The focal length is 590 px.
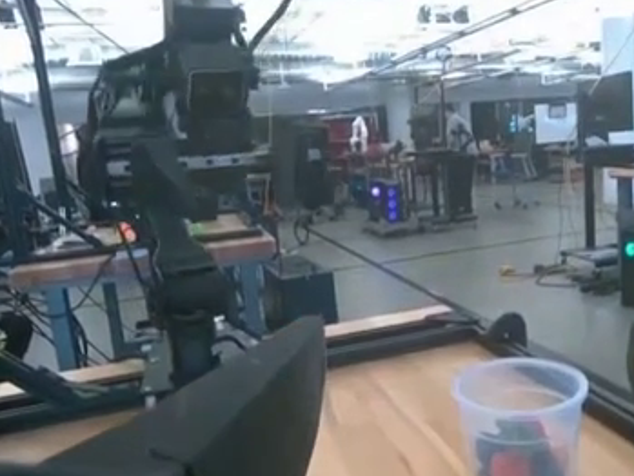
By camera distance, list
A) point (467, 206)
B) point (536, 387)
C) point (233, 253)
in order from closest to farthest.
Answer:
point (536, 387), point (233, 253), point (467, 206)

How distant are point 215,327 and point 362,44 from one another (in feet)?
15.624

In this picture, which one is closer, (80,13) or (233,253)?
(233,253)

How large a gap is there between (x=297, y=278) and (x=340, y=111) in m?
3.130

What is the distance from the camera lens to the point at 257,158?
523mm

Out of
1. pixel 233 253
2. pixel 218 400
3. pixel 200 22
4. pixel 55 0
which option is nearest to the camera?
pixel 218 400

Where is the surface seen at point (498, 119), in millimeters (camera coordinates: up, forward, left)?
(1049, 5046, -1592)

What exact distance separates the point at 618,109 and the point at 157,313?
11.073ft

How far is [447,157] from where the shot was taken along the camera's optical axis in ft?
17.057

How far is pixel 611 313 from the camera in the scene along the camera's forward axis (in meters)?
3.121

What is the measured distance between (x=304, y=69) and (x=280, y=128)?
16.158ft

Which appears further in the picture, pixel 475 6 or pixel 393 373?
pixel 475 6

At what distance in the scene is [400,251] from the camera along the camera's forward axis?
16.042ft

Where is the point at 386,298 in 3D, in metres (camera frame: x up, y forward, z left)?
(-0.387, 3.746, -0.444)

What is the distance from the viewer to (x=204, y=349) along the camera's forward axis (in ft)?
2.393

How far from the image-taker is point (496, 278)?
4106mm

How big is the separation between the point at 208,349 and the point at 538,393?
0.408 meters

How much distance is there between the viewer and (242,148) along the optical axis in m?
0.524

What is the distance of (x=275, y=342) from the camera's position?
0.094 m

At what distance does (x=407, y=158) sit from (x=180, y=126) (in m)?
4.875

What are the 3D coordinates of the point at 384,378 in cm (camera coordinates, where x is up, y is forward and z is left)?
(-16.7, 69.7, -8.0)

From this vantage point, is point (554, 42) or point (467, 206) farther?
point (467, 206)

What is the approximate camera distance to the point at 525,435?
39.7 centimetres
